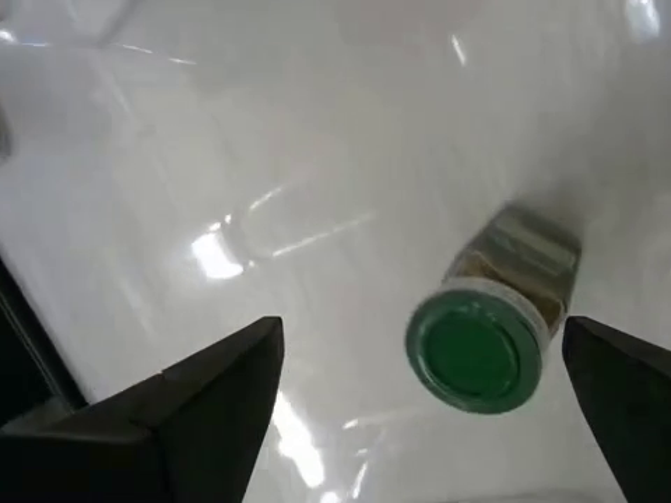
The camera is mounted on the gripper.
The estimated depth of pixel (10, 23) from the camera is 38.3cm.
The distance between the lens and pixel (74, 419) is 6.4cm.
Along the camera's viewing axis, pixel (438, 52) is 20.9cm out.
